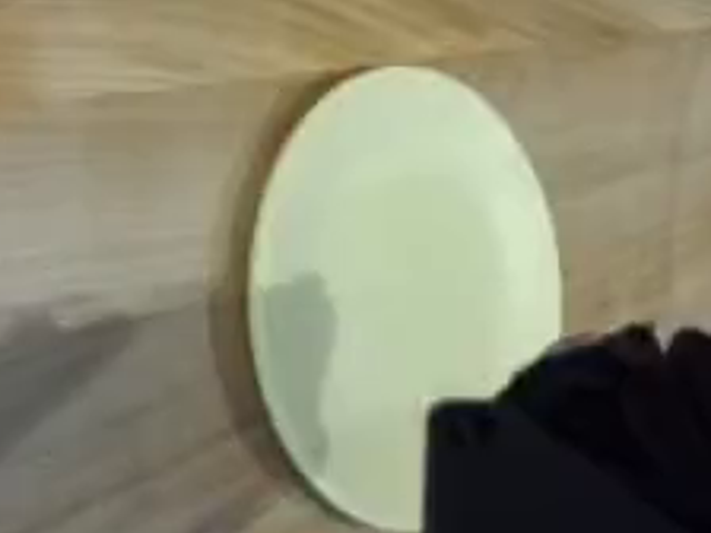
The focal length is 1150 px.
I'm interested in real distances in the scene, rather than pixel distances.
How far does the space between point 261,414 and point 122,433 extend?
3.7 centimetres

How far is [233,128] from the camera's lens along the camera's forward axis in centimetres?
25.6

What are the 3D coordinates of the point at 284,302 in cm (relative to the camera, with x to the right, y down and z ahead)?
(-1.6, 0.8, 25.7)

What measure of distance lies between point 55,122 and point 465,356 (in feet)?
0.419

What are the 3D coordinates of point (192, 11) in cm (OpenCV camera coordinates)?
(-3.5, -5.5, 24.8)

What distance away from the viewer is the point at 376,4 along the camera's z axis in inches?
11.46

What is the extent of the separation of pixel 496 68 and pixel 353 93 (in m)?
0.068

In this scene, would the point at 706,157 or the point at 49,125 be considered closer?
the point at 49,125

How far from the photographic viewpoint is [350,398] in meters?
0.273

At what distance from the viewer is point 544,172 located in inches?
13.47

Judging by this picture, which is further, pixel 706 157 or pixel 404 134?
pixel 706 157

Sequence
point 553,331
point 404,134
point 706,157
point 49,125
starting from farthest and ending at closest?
point 706,157 > point 553,331 > point 404,134 > point 49,125

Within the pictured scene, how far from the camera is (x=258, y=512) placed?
0.843 feet

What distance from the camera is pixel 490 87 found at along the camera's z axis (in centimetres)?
32.4

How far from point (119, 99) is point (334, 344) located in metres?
0.075

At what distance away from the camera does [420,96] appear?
11.45 inches

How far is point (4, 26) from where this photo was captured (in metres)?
0.217

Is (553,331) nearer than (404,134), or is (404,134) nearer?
(404,134)

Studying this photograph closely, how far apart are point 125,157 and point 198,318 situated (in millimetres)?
38

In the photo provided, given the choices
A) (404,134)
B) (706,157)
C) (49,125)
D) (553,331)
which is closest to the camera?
(49,125)

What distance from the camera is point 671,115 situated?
15.66 inches

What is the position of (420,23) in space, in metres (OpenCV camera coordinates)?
(0.017, -0.064, 0.303)

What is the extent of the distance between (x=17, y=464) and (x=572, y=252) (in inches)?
7.56
